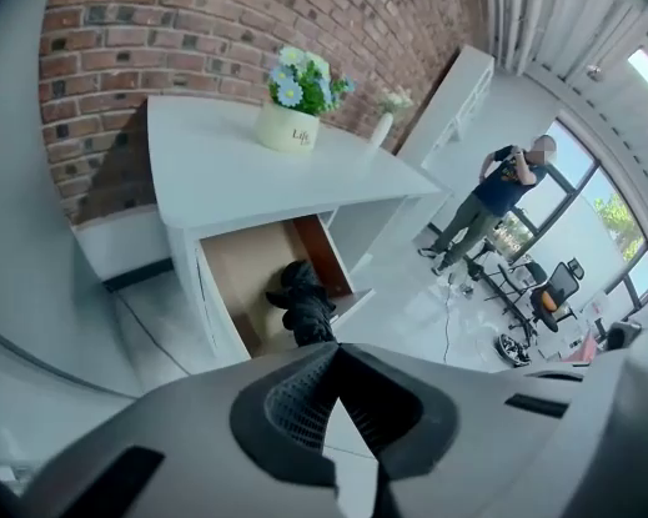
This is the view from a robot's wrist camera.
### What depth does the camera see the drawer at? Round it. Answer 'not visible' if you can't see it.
0.40 m

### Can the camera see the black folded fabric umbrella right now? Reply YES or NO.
NO

